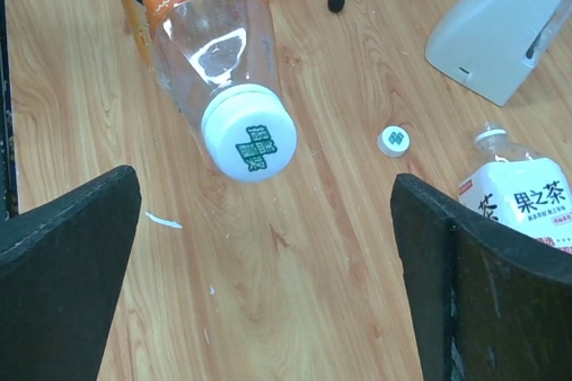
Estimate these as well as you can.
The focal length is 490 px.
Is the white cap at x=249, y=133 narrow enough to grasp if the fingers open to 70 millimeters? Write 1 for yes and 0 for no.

1

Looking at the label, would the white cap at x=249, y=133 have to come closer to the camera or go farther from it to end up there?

farther

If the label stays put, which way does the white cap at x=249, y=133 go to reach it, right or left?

right

